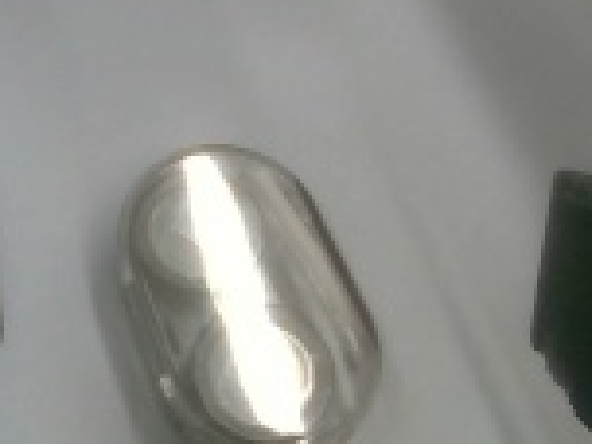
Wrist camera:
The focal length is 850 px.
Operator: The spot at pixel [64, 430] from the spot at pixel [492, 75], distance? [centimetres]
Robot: 13.7 cm.
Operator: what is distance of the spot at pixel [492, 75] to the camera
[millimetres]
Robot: 222 mm.
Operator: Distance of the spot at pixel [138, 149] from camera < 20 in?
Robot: Yes.
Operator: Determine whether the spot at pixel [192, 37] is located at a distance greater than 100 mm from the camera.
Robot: Yes.
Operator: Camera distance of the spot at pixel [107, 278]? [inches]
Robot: 6.7 in.
